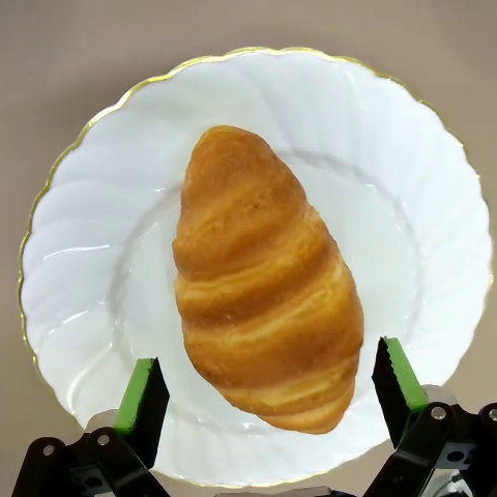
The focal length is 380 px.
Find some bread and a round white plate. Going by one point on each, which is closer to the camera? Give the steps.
Bread: pixel (263, 281), depth ≈ 11.8 cm
Round white plate: pixel (424, 186), depth ≈ 14.7 cm
Comparison: 11.8 < 14.7
Closer: bread
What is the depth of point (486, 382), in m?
0.223
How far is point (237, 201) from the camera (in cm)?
11.6
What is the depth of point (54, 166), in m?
0.123
